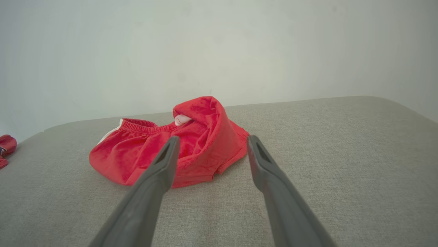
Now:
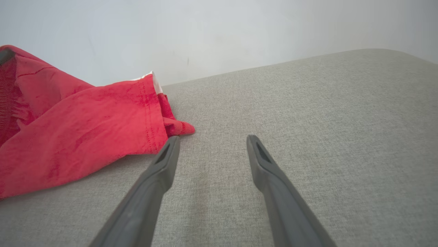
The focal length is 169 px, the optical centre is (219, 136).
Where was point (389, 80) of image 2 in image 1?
[378, 125]
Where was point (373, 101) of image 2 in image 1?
[363, 141]
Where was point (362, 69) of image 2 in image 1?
[357, 115]
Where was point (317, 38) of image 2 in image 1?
[323, 82]
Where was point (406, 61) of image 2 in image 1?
[394, 111]
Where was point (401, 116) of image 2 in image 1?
[383, 154]
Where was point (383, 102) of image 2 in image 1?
[371, 142]
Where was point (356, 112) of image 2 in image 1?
[349, 148]
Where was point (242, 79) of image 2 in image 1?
[260, 112]
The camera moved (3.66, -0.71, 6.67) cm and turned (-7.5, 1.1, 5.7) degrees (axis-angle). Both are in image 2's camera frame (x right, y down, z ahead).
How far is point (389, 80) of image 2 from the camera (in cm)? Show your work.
Same point in image 1: (378, 125)
Lens distortion: too large to triangulate
Depth ~ 22.6 cm
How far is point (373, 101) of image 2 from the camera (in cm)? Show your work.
Same point in image 1: (363, 141)
Lens distortion: small
With the camera's turn undone = (363, 141) rotated by (7.5, -1.1, -5.7) degrees = (358, 105)
Shift in x = 358 - 373 = -15 px
Pixels from centre = 358 - 219 = 139 px
Depth = (focal length * move right - pixels from centre * move ahead) / shift = (169 * 3.66 - 139 * 6.67) / (-15) = (618.54 - 927.13) / (-15) = -308.59 / (-15) = 20.6 cm
